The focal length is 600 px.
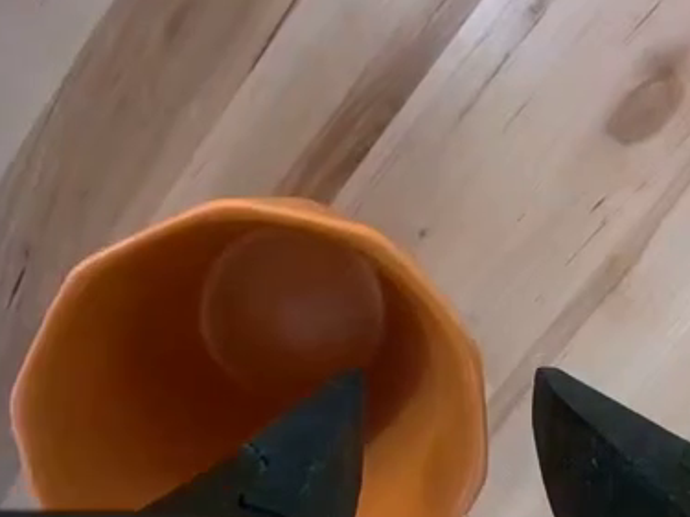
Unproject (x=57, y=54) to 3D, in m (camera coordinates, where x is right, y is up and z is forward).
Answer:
(-0.086, 0.061, 0.192)

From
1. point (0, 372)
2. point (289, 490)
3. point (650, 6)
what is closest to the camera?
point (289, 490)

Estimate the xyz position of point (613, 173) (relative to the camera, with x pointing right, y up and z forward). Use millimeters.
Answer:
(92, 29, 197)

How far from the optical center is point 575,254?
0.664 feet

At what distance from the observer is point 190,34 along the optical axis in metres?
0.190

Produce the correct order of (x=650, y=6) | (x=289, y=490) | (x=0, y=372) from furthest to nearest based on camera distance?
(x=0, y=372) > (x=650, y=6) > (x=289, y=490)

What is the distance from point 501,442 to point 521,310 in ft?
0.170

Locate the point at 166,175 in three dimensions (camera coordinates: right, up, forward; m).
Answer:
(-0.056, 0.026, 0.198)

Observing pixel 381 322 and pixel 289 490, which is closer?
pixel 289 490

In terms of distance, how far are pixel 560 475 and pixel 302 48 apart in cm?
15.0

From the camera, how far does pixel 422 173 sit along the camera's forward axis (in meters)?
0.198

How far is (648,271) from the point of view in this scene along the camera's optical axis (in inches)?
8.01

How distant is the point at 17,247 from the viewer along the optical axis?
202 millimetres

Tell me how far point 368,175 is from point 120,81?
0.267ft

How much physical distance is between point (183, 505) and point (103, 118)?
16.2 cm

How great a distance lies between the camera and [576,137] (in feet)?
0.641

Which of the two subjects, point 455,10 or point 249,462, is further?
point 455,10

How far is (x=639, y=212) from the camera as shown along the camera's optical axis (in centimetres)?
20.0

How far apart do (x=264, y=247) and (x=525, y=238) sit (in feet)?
0.289

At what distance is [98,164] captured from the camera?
198mm

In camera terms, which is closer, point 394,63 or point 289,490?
point 289,490

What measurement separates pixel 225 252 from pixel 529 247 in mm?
102

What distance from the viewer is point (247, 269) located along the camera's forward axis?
0.194 metres
